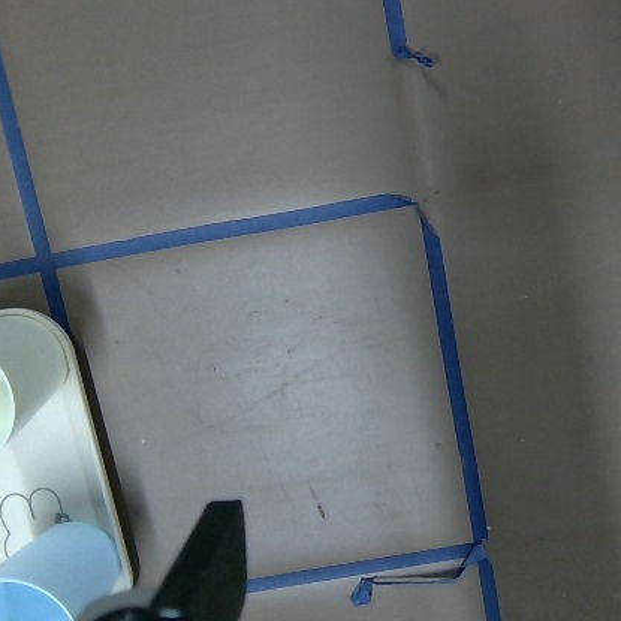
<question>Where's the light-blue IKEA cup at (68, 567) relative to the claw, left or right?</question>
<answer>My answer: left.</answer>
